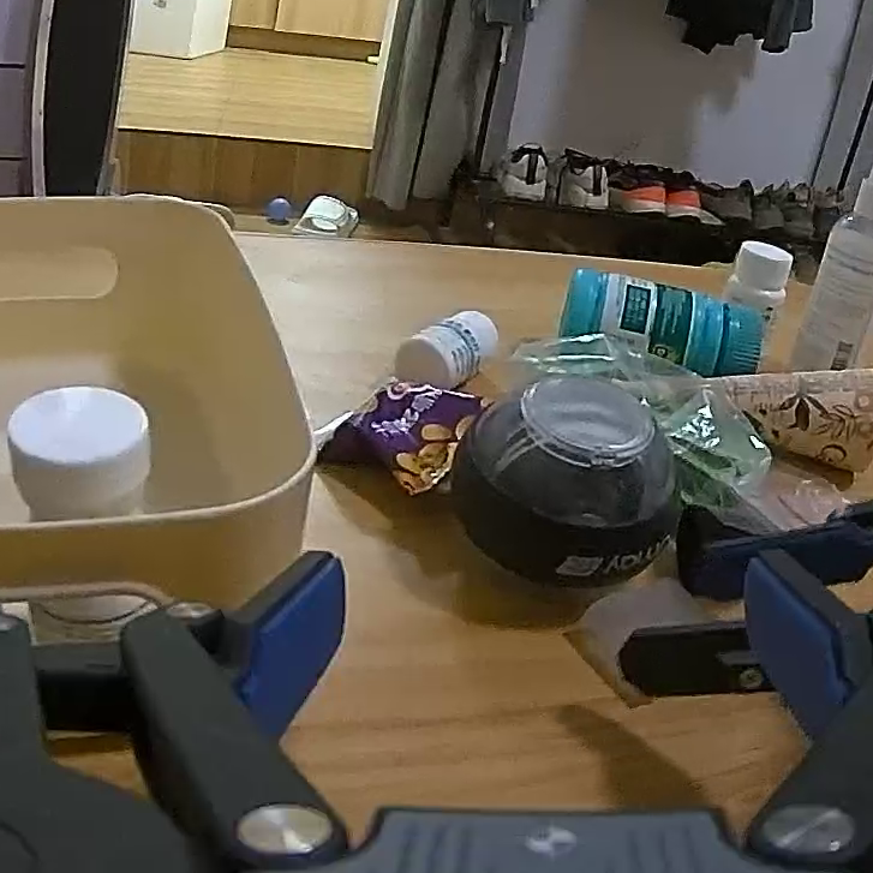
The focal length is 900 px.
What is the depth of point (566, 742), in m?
0.219
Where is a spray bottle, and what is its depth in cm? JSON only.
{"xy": [853, 262], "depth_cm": 41.3}
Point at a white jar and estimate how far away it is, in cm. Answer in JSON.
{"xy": [78, 442], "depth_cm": 16.6}
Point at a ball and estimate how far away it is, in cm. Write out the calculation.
Position in the image: (567, 484)
Edges: (452, 494), (675, 470)
Span in pixels = √((675 - 452)² + (494 - 470)²) = 224 px
Real span ≈ 6.7 cm
Distance = focal length × real span / span in pixels = 900 × 6.7 / 224 = 26.9 cm
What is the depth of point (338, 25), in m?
3.352
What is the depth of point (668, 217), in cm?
208.5
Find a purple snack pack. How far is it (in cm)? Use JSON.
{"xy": [414, 424], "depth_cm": 31.9}
